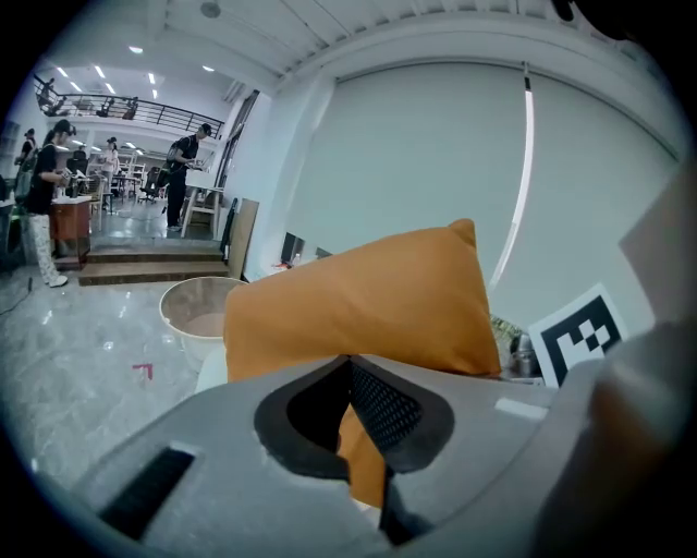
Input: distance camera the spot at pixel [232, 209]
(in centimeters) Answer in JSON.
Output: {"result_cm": 199.5}
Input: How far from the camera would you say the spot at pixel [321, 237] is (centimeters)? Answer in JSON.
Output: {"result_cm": 129.2}
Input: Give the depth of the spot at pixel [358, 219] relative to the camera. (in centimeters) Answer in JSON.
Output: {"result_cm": 108.9}
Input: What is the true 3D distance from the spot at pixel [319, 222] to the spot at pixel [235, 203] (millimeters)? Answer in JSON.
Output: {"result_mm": 1685}
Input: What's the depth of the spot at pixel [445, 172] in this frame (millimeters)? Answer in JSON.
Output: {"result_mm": 754}
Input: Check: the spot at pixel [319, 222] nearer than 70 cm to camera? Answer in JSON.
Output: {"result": false}
